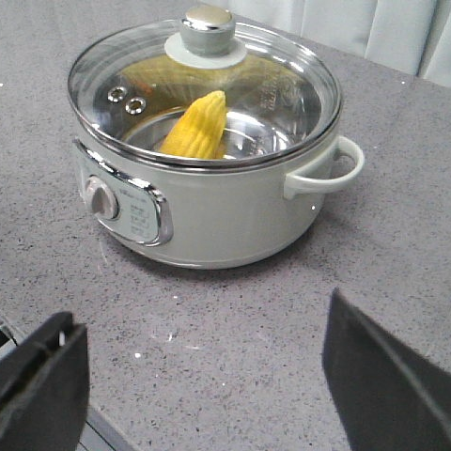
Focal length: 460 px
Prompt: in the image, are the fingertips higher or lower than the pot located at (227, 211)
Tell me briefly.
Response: In the image, the fingertips appear lower than the pot located at (227, 211).

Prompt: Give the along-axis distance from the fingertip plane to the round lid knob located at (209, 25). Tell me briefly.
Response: Close to 29.7 cm.

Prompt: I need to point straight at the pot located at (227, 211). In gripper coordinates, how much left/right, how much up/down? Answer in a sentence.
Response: Go 2.1 cm right and 5.4 cm down.

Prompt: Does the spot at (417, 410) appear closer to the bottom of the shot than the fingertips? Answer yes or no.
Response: Yes.

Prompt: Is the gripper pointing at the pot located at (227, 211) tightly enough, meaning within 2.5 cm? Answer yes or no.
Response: no

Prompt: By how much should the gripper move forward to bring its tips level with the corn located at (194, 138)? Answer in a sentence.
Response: The corn located at (194, 138) is 33.1 cm ahead.

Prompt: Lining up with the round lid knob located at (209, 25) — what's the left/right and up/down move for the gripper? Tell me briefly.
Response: Roughly 0.6 cm right and 8.2 cm up.

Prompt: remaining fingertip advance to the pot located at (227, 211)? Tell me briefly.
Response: 24.1 cm ahead.

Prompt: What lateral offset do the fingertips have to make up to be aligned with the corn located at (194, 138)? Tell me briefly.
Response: Just about 0.6 cm left.

